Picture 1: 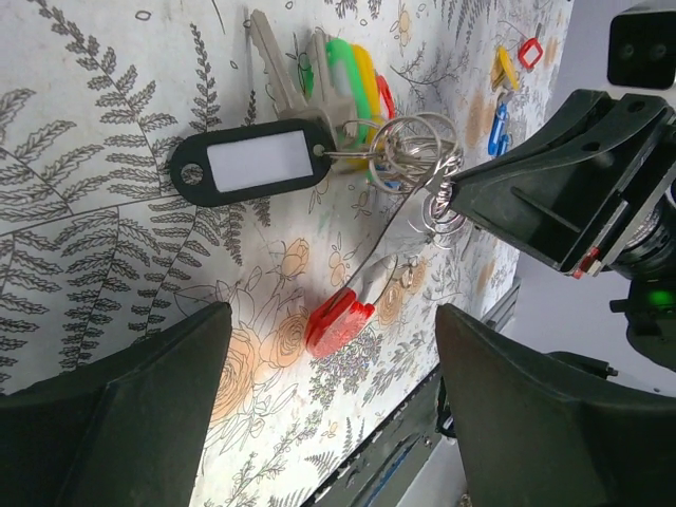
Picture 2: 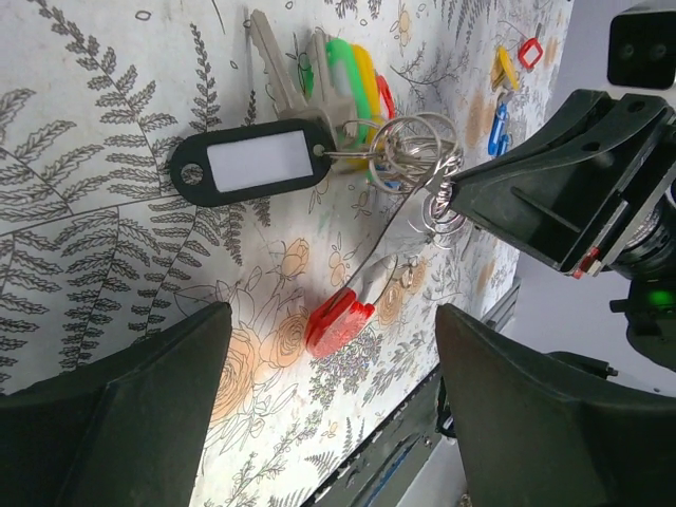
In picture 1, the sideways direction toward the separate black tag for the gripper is left.
